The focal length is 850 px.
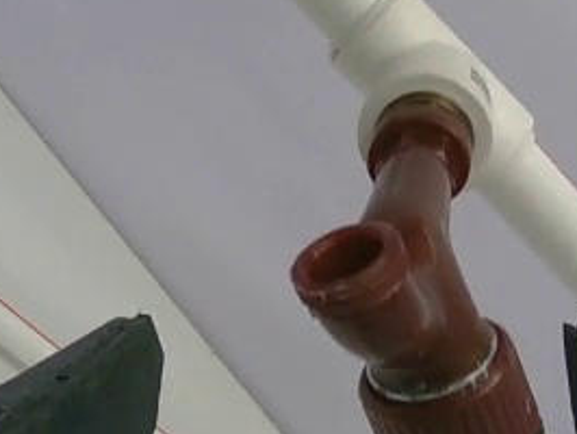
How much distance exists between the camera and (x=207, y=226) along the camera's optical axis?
2.488 feet

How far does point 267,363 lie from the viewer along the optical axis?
76.6cm

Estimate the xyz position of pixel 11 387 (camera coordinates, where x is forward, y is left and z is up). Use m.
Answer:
(0.111, 0.035, -0.022)

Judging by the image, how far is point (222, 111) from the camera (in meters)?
0.731

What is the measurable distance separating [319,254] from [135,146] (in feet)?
2.079

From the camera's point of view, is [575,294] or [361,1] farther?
[575,294]

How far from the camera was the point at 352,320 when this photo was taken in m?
0.144

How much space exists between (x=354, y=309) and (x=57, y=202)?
2.070ft

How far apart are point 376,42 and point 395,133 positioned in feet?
0.109

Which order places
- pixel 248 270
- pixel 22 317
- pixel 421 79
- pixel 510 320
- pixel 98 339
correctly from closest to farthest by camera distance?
pixel 98 339 → pixel 421 79 → pixel 22 317 → pixel 510 320 → pixel 248 270

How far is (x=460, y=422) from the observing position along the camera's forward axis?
0.548 ft

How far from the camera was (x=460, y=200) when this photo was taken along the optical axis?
67.6 cm

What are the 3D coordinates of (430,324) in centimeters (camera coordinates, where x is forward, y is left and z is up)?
(15.6, -2.7, -2.0)

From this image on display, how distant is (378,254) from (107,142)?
65.4 cm

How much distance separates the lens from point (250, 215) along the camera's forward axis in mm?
742

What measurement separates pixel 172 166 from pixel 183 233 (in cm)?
6.1

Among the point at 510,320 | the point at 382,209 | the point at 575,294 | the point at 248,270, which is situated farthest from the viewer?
the point at 248,270

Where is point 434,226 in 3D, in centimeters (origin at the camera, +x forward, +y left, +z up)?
(17.6, -3.1, -0.2)

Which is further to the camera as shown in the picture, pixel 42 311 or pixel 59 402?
pixel 42 311

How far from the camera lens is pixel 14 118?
77.2cm

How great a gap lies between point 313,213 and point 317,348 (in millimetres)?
121

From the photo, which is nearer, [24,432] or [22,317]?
[24,432]

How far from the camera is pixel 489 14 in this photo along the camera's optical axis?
0.640 metres
